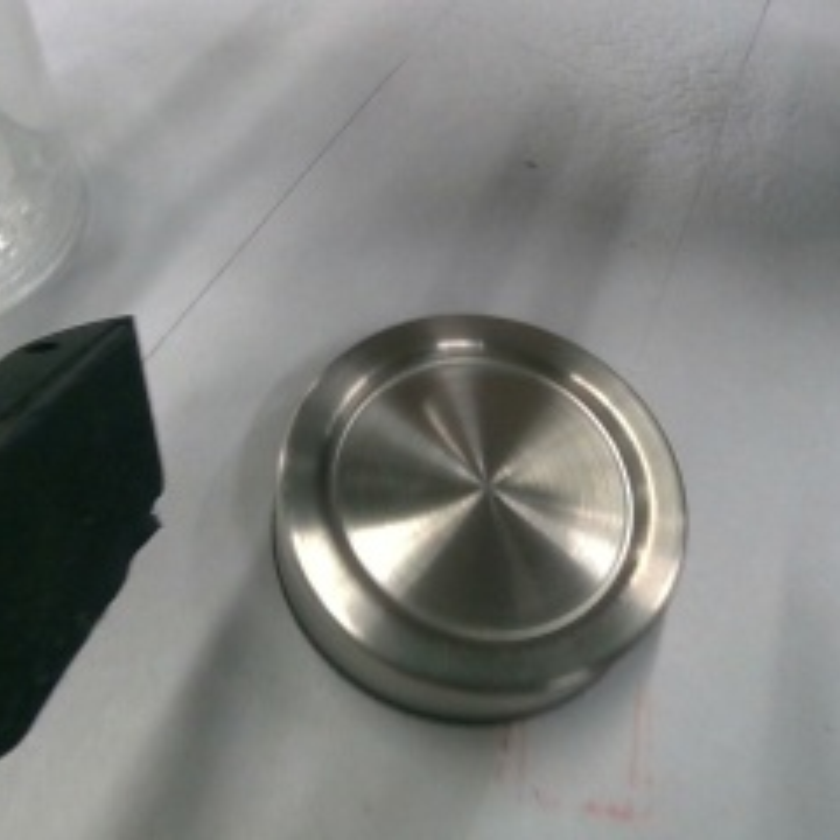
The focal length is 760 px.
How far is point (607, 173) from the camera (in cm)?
21.2
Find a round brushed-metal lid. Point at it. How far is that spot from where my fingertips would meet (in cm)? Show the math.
Where the fingertips would meet: pixel (513, 387), depth ≈ 10.8 cm
Round brushed-metal lid: pixel (481, 502), depth ≈ 13.2 cm
Ahead = object depth − fingertip depth = 13.2 − 10.8 = 2.4 cm
Right of the fingertips ≈ -0.4 cm
Down from the fingertips ≈ 1.9 cm
Total distance = √(ahead² + right² + down²) = √(2.4² + (-0.4)² + 1.9²) = 3.1 cm
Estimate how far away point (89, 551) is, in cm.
7.4
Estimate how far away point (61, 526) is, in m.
0.07
